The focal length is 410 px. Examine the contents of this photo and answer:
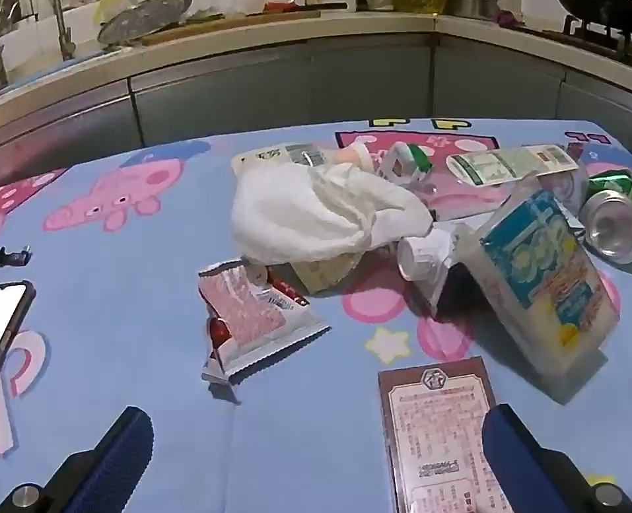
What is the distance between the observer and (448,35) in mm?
880

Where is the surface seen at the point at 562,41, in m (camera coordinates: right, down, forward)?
(0.529, -0.480, 0.665)

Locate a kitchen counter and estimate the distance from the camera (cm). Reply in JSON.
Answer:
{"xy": [256, 38], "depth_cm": 71.3}

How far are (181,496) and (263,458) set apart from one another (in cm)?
4.8

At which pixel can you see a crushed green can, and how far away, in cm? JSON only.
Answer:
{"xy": [619, 223], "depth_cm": 26.6}

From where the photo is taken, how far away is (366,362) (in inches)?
9.05

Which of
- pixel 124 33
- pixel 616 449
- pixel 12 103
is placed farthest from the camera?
pixel 124 33

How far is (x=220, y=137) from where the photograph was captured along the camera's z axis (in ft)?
1.735

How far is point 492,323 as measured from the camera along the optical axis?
24.6 centimetres

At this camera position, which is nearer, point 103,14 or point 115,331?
point 115,331

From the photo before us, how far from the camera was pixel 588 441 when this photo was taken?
17.2 centimetres

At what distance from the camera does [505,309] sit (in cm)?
20.1

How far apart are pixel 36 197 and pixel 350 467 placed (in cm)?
52.8

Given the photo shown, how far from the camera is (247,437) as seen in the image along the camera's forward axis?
0.197 meters

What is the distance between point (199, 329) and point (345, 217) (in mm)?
120

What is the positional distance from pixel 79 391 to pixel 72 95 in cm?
58.9

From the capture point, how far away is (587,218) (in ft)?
0.940

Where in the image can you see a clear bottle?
(507,167)

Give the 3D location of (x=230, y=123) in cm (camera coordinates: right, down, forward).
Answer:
(-17.4, -27.4, 78.2)

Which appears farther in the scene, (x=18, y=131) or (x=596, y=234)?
(x=18, y=131)

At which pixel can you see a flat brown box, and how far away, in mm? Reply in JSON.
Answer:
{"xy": [454, 480], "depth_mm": 150}

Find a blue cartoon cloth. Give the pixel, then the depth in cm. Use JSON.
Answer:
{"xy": [164, 342], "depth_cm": 25.0}

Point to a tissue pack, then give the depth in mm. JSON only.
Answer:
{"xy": [547, 289], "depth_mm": 188}
